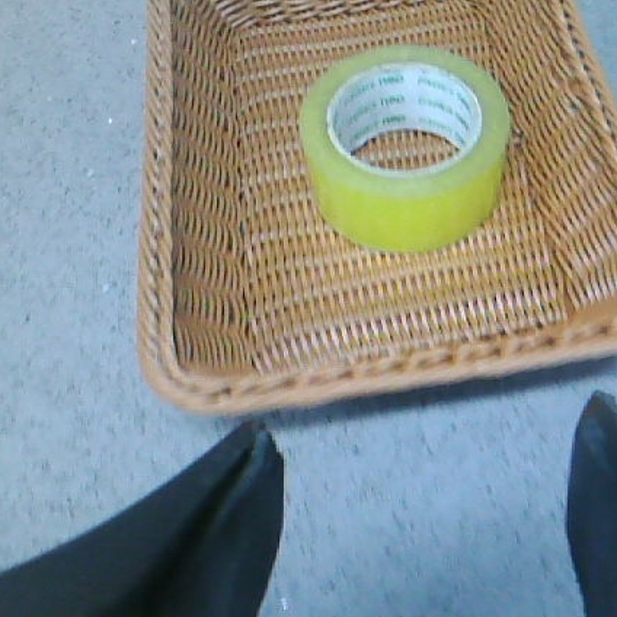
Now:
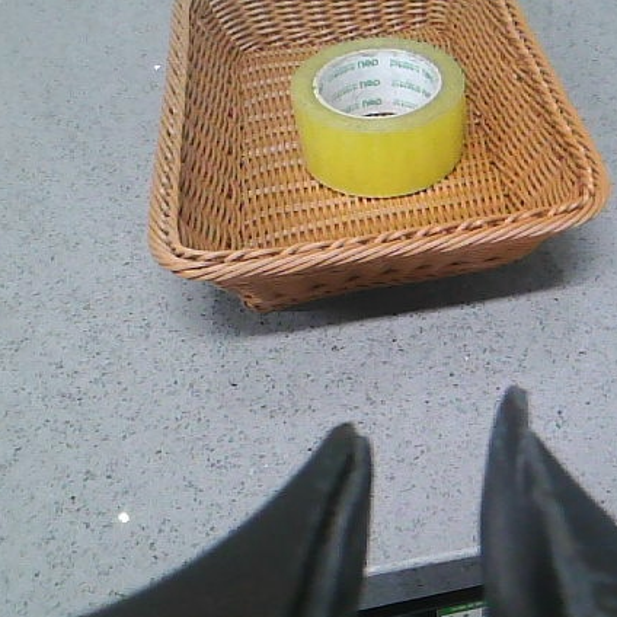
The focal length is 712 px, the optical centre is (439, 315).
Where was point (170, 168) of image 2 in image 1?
[159, 244]
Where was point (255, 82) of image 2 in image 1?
[252, 74]
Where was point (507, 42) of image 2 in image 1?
[558, 52]
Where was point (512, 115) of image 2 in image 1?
[562, 150]
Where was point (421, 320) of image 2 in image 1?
[453, 415]
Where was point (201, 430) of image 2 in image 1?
hidden
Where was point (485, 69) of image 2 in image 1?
[528, 76]
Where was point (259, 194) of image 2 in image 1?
[264, 241]
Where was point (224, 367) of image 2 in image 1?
hidden
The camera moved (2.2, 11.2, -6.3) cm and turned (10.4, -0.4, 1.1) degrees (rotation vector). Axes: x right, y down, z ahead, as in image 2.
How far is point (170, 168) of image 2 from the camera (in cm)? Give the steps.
Same point in image 1: (159, 244)
Lens distortion: small
Without the rotation = (159, 244) rotated by (-10.4, 0.4, -1.1) degrees = (165, 379)
Shift in y = 379 - 168 = 211 px
Pixels from centre = 379 - 315 = 64 px
Depth = (focal length * move down - pixels from centre * move ahead) / shift = (712 * 11.2 - 64 * (-6.3)) / 211 = (7974.4 - (-403.2)) / 211 = 8377.6 / 211 = 39.7 cm
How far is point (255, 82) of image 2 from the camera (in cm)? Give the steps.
Same point in image 1: (252, 74)
Lens distortion: small
Without the rotation = (252, 74) rotated by (-10.4, 0.4, -1.1) degrees = (262, 215)
Shift in y = 215 - 82 = 133 px
Pixels from centre = 215 - 315 = -100 px
Depth = (focal length * move down - pixels from centre * move ahead) / shift = (712 * 11.2 - (-100) * (-6.3)) / 133 = (7974.4 - 630) / 133 = 7344.4 / 133 = 55.2 cm
